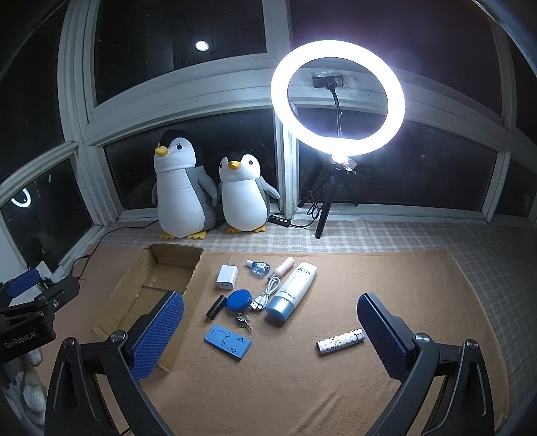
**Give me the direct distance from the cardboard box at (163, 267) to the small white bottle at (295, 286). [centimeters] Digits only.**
32.2

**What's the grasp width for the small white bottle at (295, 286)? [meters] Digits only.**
0.044

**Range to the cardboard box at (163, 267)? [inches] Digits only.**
18.1

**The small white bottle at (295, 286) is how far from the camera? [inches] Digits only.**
14.7

